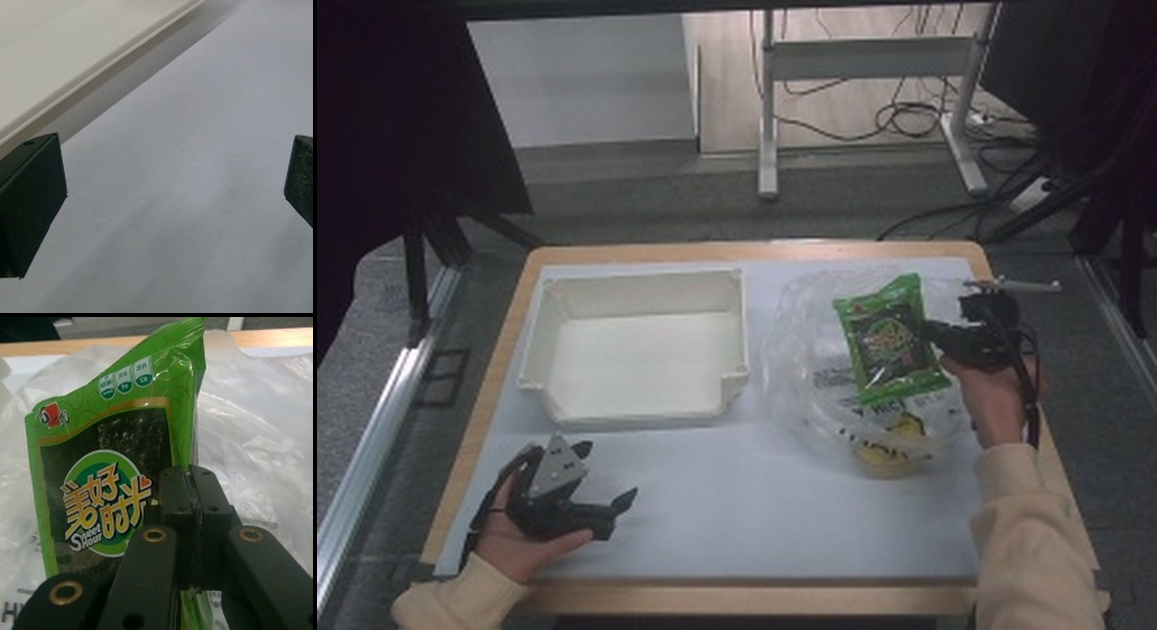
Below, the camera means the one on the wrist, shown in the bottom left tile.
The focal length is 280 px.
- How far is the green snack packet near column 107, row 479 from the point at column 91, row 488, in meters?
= 0.010
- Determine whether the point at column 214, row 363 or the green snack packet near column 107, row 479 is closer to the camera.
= green snack packet near column 107, row 479
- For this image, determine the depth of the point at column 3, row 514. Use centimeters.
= 24.0
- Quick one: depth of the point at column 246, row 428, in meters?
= 0.206
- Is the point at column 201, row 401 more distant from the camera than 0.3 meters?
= No.
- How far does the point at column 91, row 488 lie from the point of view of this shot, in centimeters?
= 13.4
